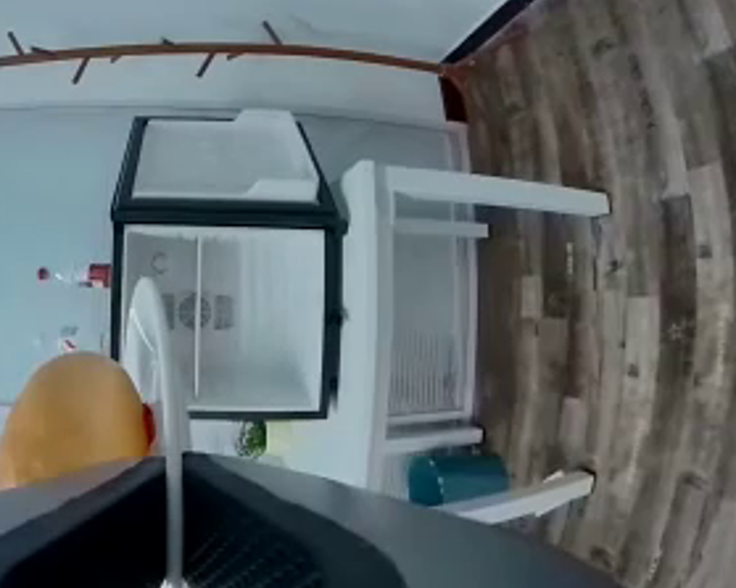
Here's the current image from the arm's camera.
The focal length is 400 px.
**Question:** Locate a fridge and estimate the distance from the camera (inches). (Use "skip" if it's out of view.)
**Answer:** (233, 291), 37.4 inches

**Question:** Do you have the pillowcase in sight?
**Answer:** nope

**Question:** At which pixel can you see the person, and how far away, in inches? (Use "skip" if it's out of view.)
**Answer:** skip

